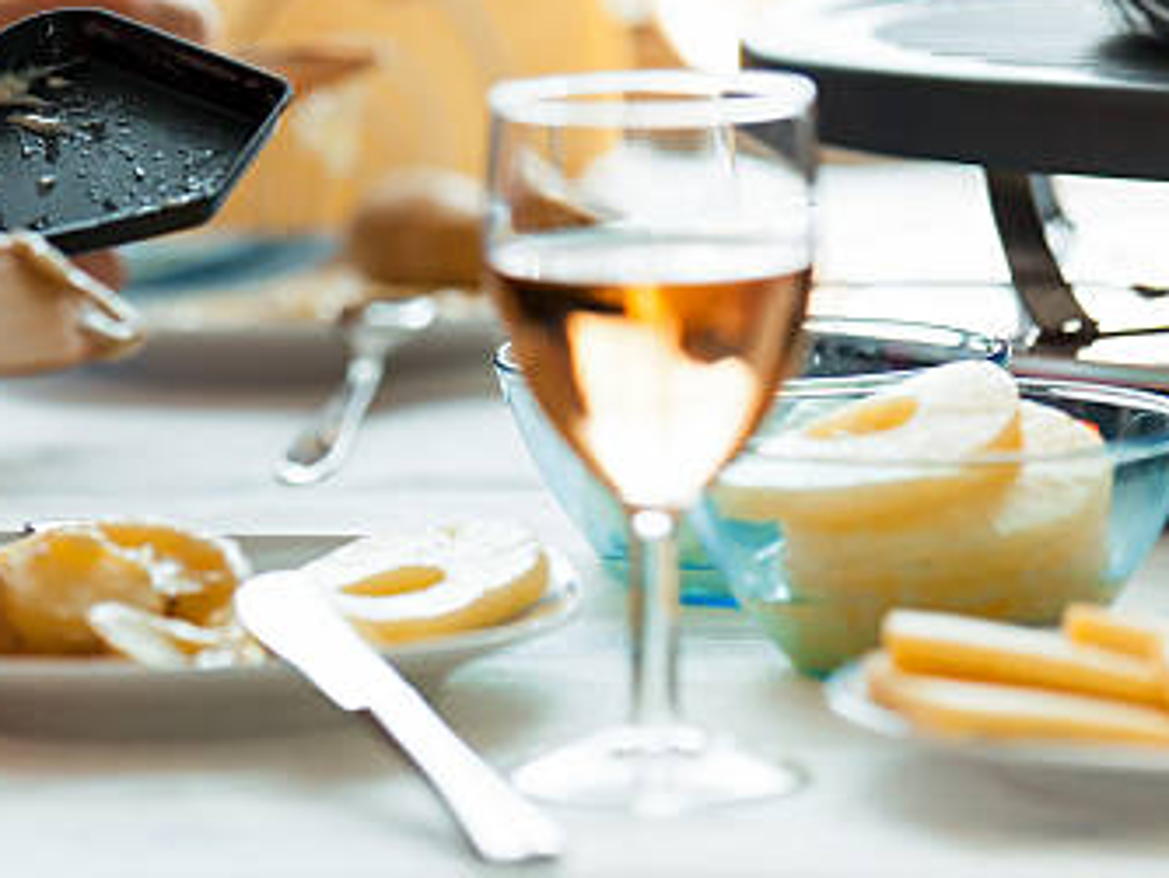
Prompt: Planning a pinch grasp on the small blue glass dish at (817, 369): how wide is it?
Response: About 5.3 inches

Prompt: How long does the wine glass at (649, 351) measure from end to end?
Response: About 6.8 inches

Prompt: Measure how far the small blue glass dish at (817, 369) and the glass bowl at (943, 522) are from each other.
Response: About 7.1 inches

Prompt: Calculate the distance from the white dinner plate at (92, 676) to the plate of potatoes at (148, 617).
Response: About 1.5 inches

